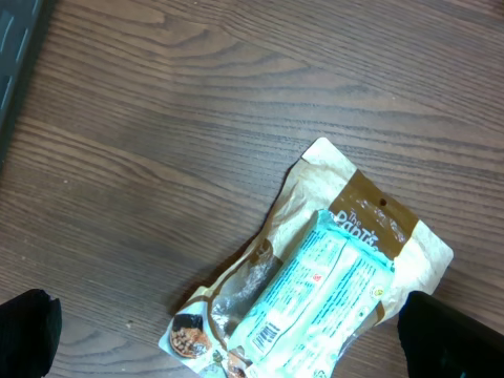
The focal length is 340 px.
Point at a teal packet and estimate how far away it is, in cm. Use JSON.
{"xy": [317, 300], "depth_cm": 25.2}
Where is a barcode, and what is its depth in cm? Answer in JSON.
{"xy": [266, 336], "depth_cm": 25.5}
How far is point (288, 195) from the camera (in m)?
0.288
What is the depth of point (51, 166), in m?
0.296
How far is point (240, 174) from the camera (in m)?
0.299
